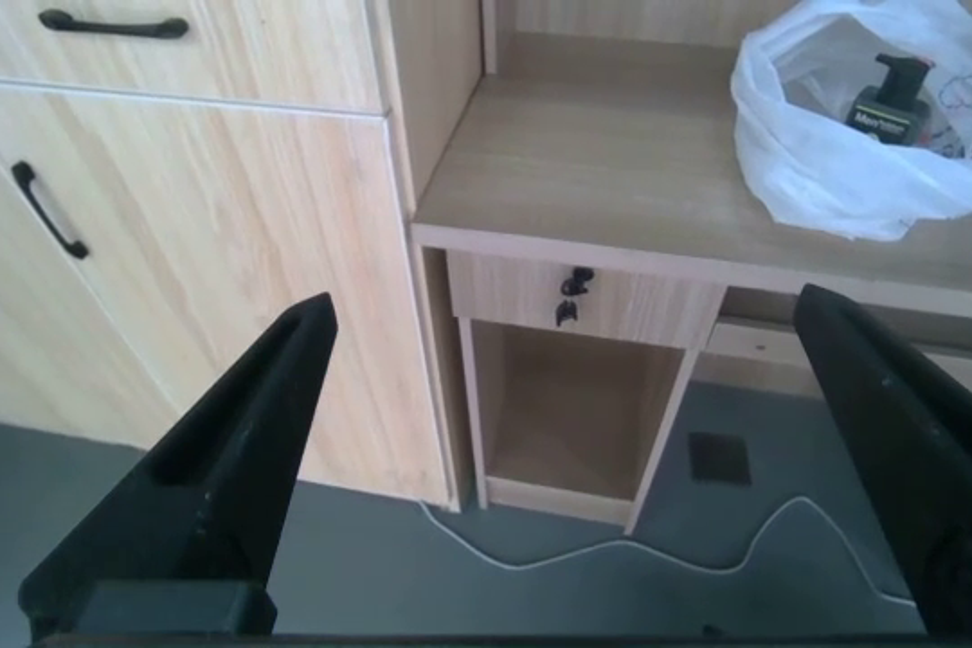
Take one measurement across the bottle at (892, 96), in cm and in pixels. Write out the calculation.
Actual size: about 6.1 cm
Edges: (872, 86), (930, 115)
Size in the image = sqrt((930 - 872)^2 + (115 - 86)^2) = 65 px
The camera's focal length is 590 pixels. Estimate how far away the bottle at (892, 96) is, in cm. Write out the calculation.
Depth = focal length * actual size / size in the image = 590 * 6.1 / 65 = 55.4 cm
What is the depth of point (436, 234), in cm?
54.1
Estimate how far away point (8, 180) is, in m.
0.585
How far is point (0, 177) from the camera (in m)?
0.585
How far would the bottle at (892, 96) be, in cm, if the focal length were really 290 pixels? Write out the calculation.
Depth = focal length * actual size / size in the image = 290 * 6.1 / 65 = 27.2 cm
